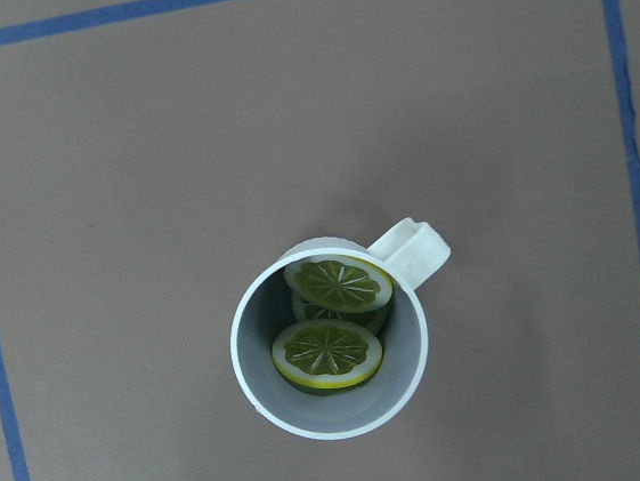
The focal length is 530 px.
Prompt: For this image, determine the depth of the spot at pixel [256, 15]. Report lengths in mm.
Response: 305

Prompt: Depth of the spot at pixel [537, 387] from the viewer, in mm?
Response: 320

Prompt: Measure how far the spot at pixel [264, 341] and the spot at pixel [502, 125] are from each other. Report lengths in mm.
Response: 182

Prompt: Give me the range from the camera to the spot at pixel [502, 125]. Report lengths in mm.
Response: 308

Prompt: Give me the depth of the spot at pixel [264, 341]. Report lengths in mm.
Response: 279

